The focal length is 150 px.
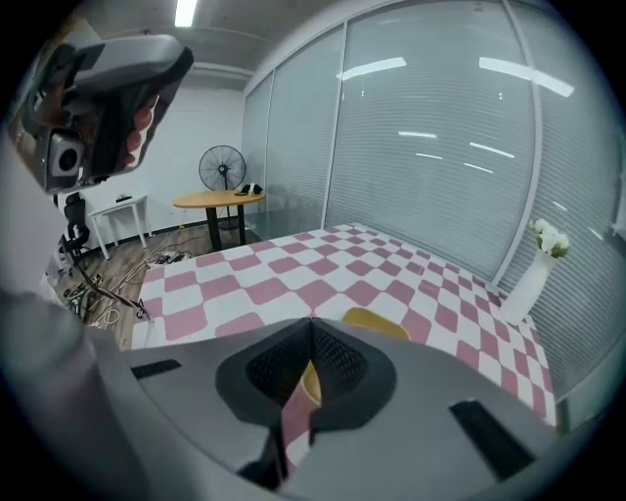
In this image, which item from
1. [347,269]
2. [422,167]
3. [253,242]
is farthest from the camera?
[253,242]

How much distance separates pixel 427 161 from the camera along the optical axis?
0.521 meters

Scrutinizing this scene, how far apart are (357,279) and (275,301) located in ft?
0.719

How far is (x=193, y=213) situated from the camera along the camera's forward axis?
2.318m

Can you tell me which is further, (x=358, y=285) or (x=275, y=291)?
(x=358, y=285)

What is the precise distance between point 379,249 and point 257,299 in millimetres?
486

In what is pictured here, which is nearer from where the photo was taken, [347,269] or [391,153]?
[347,269]

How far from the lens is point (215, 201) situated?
45.09 inches

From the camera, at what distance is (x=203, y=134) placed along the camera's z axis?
1.810m

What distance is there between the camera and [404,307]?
0.963 feet

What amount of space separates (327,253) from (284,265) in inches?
6.16

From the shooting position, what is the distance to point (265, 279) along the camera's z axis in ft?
1.120

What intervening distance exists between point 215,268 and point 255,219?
6.902 feet

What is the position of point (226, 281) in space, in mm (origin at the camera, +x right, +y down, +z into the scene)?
(-205, 81, 316)

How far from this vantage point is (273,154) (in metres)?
1.462

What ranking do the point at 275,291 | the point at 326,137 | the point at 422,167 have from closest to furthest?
the point at 275,291, the point at 422,167, the point at 326,137

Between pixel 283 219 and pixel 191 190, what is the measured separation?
205.6 cm

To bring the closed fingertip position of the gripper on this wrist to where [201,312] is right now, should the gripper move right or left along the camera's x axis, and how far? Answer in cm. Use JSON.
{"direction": "left", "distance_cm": 20.5}

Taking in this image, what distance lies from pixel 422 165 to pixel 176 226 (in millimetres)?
3485

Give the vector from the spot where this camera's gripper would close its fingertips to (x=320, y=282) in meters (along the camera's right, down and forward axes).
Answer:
(0.025, 0.033, 0.249)

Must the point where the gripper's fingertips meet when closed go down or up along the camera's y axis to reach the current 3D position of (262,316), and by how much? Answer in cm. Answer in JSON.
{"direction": "down", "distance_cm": 7.4}

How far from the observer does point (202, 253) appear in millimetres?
1658

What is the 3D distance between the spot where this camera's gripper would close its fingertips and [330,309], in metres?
0.193

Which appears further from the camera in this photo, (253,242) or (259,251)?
(253,242)

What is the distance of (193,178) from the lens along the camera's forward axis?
2048 mm

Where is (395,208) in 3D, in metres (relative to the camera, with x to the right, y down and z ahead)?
(0.436, -0.203, 0.707)

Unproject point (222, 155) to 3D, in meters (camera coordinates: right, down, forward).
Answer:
(-1.504, -1.535, 1.991)
